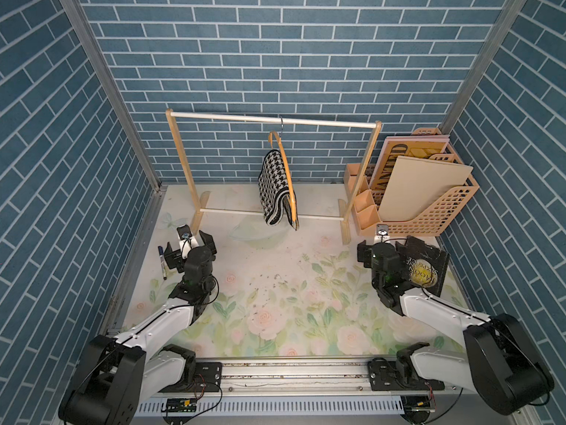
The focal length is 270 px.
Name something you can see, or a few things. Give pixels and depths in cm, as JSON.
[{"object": "beige board in organizer", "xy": [416, 181], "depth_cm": 92.8}, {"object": "pink book in organizer", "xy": [393, 147], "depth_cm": 97.3}]
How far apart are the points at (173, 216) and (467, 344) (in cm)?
100.3
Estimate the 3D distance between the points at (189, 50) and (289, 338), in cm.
93.0
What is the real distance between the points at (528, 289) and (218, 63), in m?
1.092
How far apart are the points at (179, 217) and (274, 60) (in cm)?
68.4
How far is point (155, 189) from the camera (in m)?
1.268
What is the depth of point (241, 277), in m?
0.944
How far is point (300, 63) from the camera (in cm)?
86.7
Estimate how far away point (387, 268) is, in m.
0.676
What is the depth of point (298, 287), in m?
0.924
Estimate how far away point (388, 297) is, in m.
0.659
